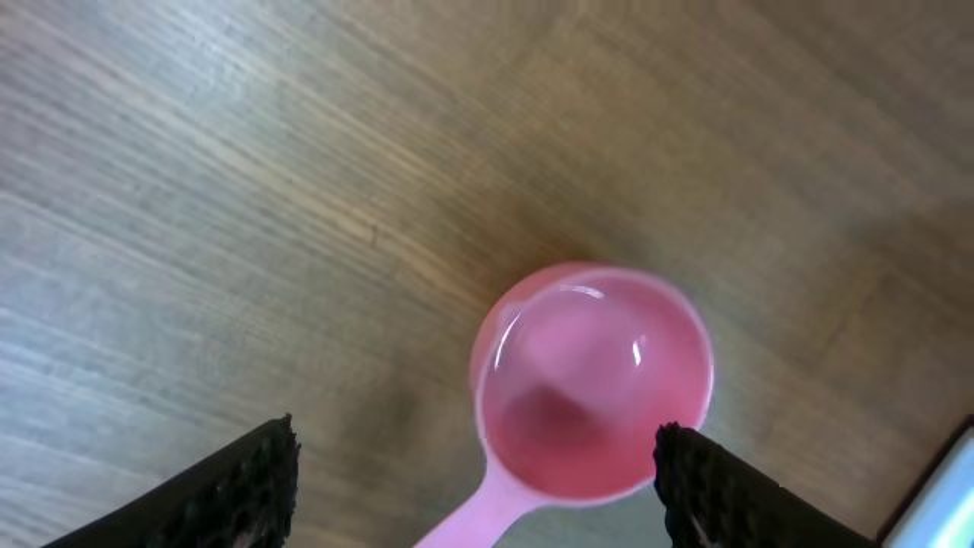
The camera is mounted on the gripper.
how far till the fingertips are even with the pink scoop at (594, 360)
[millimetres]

72 millimetres

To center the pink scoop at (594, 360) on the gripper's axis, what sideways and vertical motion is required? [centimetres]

Right: 3.8 centimetres, down: 3.1 centimetres

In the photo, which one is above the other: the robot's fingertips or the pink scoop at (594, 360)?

The pink scoop at (594, 360)

